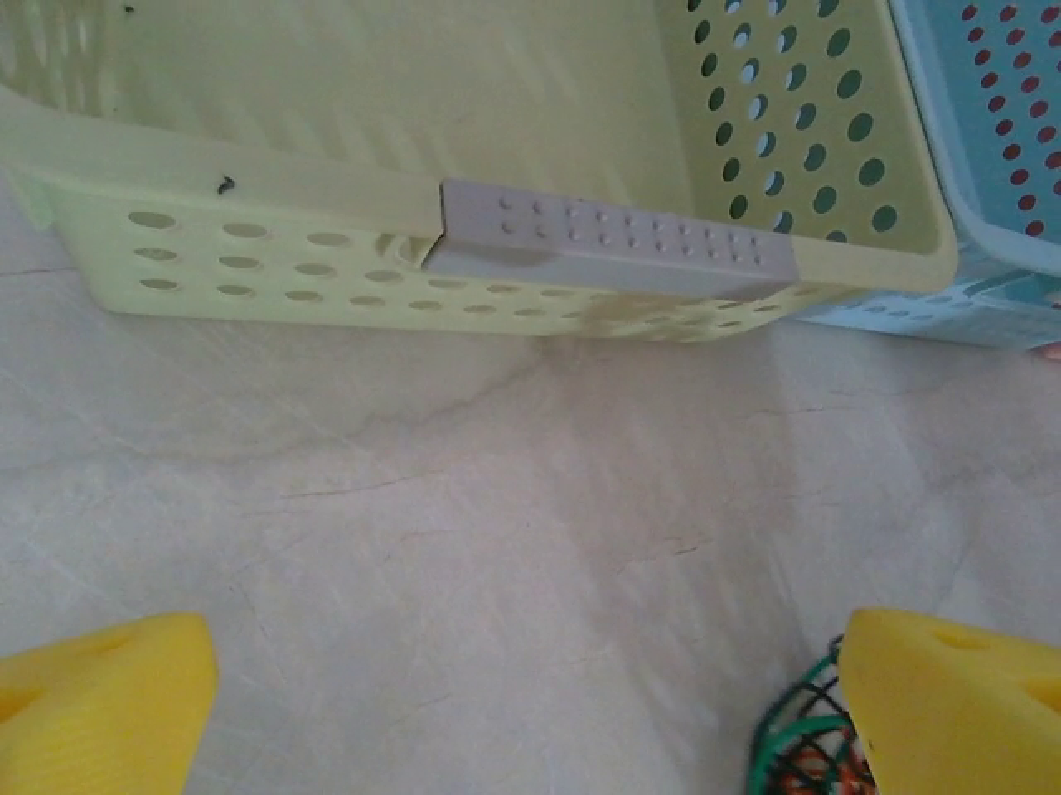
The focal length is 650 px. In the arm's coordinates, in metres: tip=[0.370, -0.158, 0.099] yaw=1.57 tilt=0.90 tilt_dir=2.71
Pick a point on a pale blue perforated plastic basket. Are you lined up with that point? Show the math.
Pale blue perforated plastic basket: pixel (982, 58)
Spot straight below the gripper: (374, 639)
Offset right in the picture ≈ 0.303 m
Offset up in the picture ≈ 0.290 m
Picture right, in the arm's axes = (cos(yaw), sin(yaw)) = (cos(1.57), sin(1.57)) = (0.001, 1.000)
Picture up, in the arm's axes = (-sin(yaw), cos(yaw)) = (-1.000, 0.001)
Move = offset right × picture right + offset up × picture up = 0.303 × (0.001, 1.000) + 0.290 × (-1.000, 0.001) = (-0.290, 0.303) m
Goal = tip + move = (0.370, -0.158) + (-0.290, 0.303) = (0.080, 0.145) m
Length of the move = √((-0.290)² + 0.303²) = 0.419 m
Lined up (within 0.02 m)? 0.419 ≥ 0.02, so no
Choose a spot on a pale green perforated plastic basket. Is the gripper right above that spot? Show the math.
Pale green perforated plastic basket: pixel (234, 158)
Spot straight below the gripper: (374, 639)
Offset right in the picture ≈ -0.047 m
Offset up in the picture ≈ 0.063 m
Picture right, in the arm's axes = (cos(yaw), sin(yaw)) = (cos(1.57), sin(1.57)) = (0.001, 1.000)
Picture up, in the arm's axes = (-sin(yaw), cos(yaw)) = (-1.000, 0.001)
Move = offset right × picture right + offset up × picture up = -0.047 × (0.001, 1.000) + 0.063 × (-1.000, 0.001) = (-0.063, -0.047) m
Goal = tip + move = (0.370, -0.158) + (-0.063, -0.047) = (0.307, -0.205) m
Length of the move = √((-0.063)² + (-0.047)²) = 0.079 m
Lined up (within 0.02 m)? 0.079 ≥ 0.02, so no
